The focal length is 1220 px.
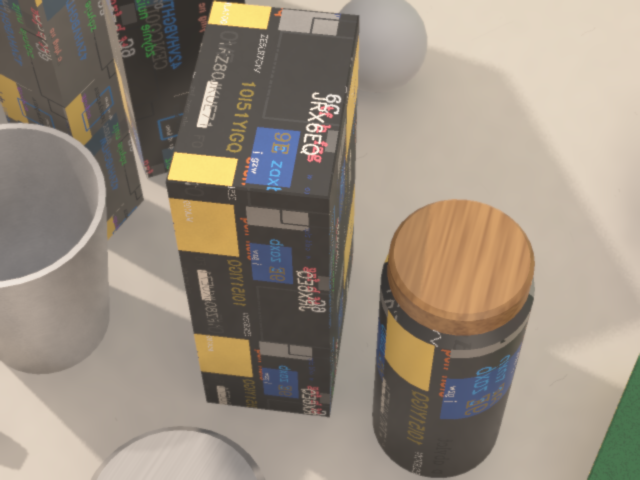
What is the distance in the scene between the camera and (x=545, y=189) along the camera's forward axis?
0.67 m

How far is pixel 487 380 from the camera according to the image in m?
0.49

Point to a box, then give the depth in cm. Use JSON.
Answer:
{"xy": [268, 203], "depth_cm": 45.2}

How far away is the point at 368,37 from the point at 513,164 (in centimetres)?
10.8

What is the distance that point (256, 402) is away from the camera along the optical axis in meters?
0.59

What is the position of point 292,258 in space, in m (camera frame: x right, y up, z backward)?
(-0.011, -0.007, -0.481)

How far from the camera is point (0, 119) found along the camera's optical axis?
0.70 metres

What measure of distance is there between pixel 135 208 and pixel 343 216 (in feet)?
0.57

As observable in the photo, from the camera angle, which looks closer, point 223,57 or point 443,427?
point 223,57

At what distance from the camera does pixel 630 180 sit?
674 millimetres

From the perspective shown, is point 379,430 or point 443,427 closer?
point 443,427

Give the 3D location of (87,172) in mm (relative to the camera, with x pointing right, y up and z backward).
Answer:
(-108, 31, -563)

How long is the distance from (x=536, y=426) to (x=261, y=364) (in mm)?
140

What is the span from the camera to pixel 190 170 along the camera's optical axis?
0.45 m

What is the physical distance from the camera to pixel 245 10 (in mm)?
498

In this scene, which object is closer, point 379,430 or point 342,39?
point 342,39

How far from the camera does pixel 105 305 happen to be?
601 millimetres

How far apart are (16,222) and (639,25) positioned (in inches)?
15.36
